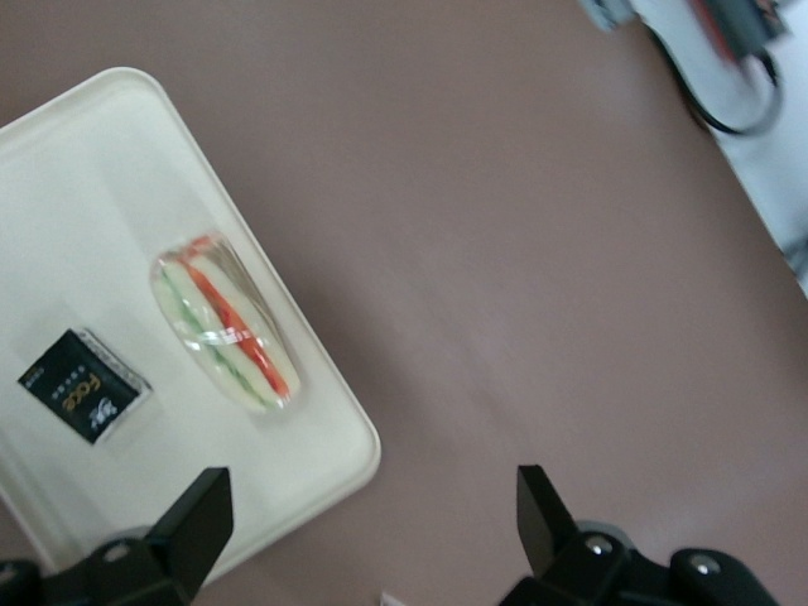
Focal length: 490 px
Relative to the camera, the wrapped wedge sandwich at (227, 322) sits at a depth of 34.4 centimeters.
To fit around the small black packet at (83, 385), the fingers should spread 7.1 centimeters.
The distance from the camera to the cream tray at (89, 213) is 38.1 centimeters.
